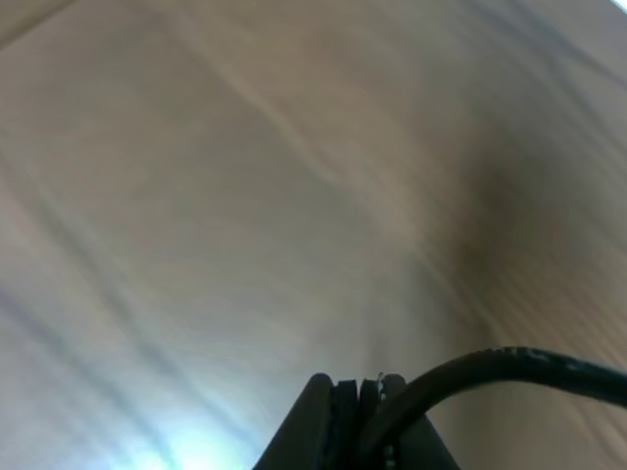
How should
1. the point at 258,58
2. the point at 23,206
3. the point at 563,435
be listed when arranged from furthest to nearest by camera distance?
the point at 258,58 > the point at 23,206 > the point at 563,435

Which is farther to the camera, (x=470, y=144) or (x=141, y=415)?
(x=470, y=144)

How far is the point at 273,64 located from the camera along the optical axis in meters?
0.46

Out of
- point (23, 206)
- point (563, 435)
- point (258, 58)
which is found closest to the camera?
point (563, 435)

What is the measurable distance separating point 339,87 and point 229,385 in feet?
0.89

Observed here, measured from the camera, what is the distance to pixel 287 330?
0.40 meters

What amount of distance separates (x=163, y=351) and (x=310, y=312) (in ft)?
0.38

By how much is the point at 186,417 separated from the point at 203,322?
70 mm

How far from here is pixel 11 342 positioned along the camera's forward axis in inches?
15.49

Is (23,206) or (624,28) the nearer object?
(23,206)

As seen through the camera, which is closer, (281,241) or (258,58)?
(281,241)

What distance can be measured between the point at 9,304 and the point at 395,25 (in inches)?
16.07

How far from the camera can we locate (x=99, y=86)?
0.45 m

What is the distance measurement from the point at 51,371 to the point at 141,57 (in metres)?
0.27

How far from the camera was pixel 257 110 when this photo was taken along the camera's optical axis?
444mm

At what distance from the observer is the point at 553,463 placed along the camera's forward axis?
0.37 m

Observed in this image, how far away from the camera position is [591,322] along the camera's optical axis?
0.40m

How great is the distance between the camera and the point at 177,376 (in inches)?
15.29

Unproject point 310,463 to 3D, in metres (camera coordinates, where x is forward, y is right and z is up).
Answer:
(0.069, 0.000, -0.032)

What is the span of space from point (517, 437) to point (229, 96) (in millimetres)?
373

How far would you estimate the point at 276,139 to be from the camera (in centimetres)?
43.7

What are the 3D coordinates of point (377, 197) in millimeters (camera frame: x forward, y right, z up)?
(425, 56, 32)

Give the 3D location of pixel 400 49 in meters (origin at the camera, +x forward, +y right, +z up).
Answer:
(0.462, 0.083, 0.176)
